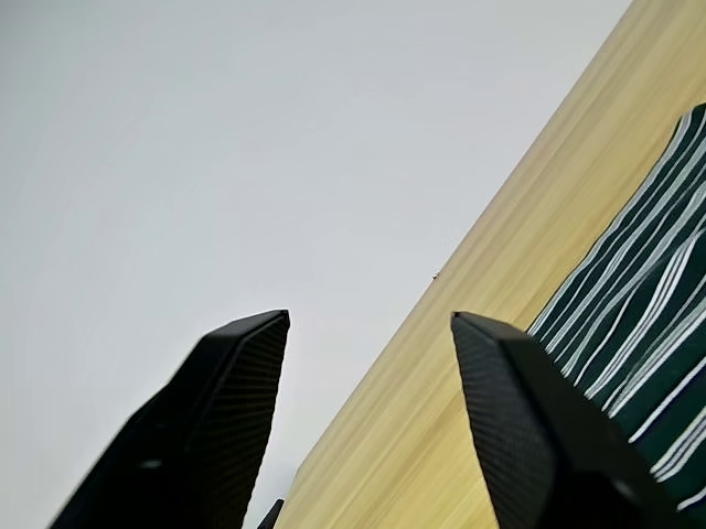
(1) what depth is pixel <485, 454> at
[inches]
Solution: 3.0 inches
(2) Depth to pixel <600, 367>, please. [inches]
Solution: 8.9 inches
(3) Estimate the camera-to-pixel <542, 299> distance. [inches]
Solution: 13.8 inches
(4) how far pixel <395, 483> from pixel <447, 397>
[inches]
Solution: 4.3 inches
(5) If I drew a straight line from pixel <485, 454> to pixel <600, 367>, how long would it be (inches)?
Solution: 8.0 inches
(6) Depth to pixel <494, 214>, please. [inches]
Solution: 26.0 inches
